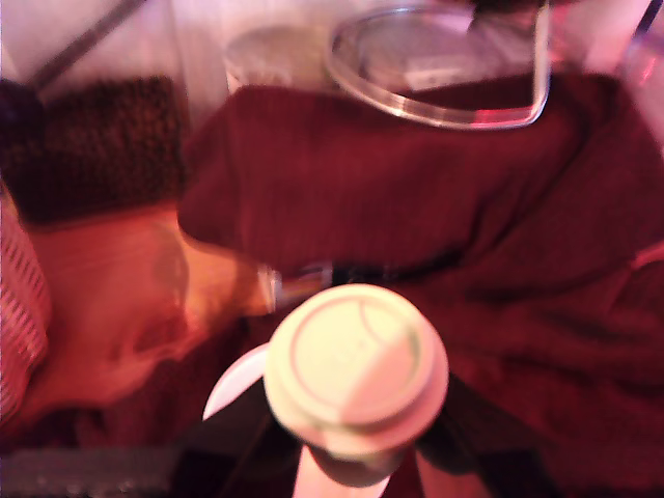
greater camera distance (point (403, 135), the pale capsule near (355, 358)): point (403, 135)
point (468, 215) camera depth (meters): 0.279
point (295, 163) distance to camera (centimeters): 25.3
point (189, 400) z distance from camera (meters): 0.263
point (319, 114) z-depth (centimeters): 27.2
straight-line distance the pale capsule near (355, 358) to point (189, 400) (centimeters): 20.5
